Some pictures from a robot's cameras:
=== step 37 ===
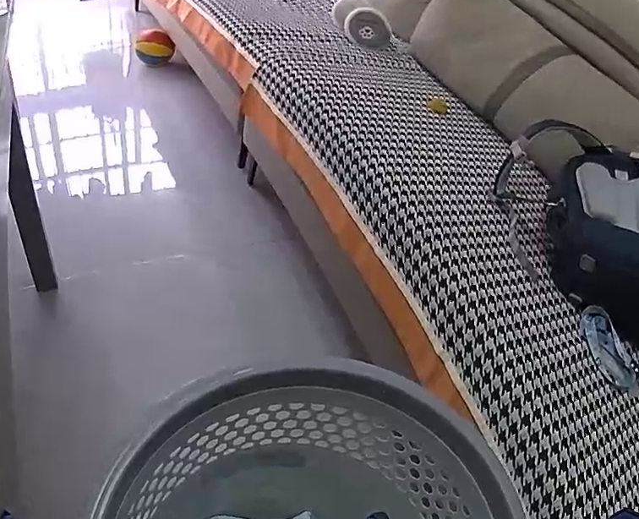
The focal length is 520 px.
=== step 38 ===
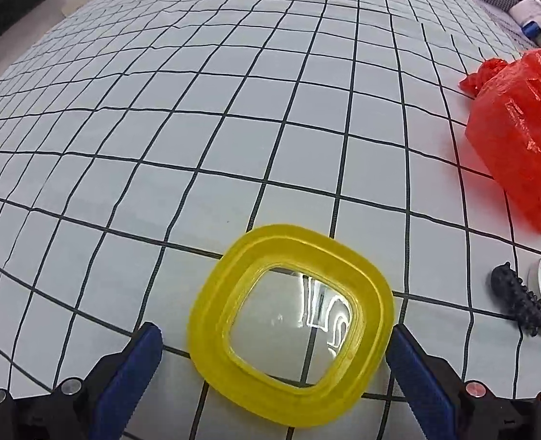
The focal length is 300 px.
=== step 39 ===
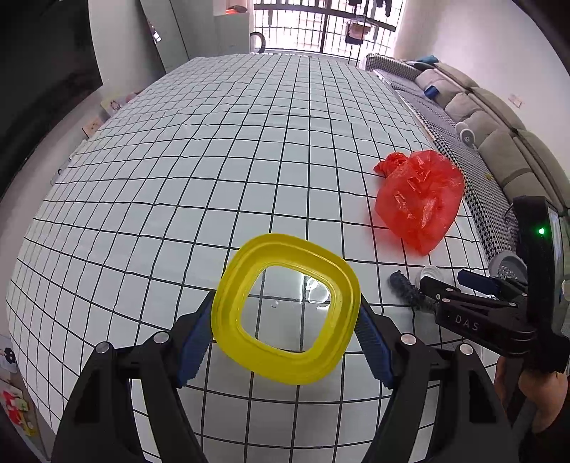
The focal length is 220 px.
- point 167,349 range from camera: 0.2 feet
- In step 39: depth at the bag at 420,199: 0.6 feet
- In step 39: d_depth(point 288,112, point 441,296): 0.7 feet
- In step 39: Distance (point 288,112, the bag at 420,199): 1.0 feet
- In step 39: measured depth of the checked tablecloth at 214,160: 0.9 feet
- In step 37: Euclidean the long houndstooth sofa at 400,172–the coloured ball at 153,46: 5.0 feet
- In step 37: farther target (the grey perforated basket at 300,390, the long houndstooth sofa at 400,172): the long houndstooth sofa
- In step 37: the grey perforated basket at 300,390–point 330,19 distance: 5.0 feet
